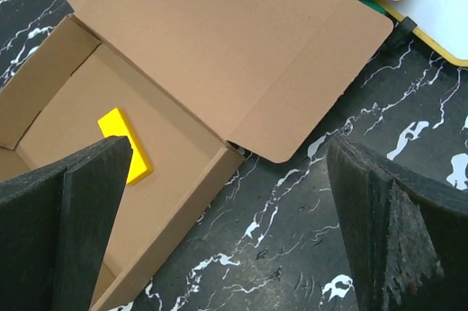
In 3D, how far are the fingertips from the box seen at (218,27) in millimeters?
226 mm
